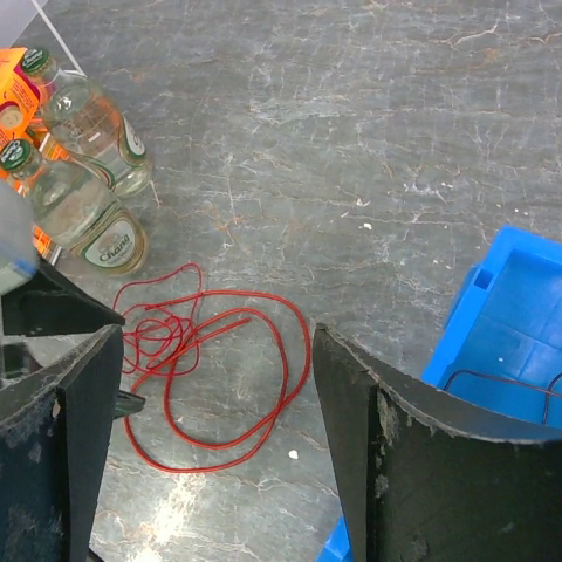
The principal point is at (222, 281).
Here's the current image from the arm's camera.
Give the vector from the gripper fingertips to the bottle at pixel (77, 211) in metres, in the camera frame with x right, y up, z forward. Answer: (-0.113, 0.074, 0.213)
